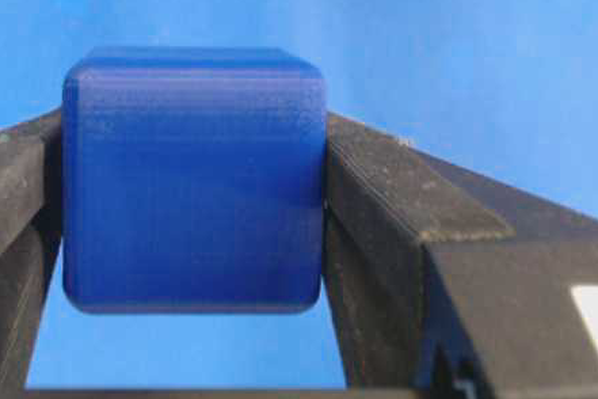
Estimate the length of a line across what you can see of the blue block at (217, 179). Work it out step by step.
Real size: about 3.9 cm
Edges: (63, 179), (322, 179)
Size in pixels = 322 - 63 = 259 px
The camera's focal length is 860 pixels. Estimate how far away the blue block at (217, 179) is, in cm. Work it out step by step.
Distance from the camera = focal length * real size / size in pixels = 860 * 3.9 / 259 = 12.9 cm
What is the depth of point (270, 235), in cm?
12.9
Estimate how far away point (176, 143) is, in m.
0.127
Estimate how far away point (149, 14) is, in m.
0.272
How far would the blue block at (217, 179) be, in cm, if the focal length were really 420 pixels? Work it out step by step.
Distance from the camera = focal length * real size / size in pixels = 420 * 3.9 / 259 = 6.3 cm
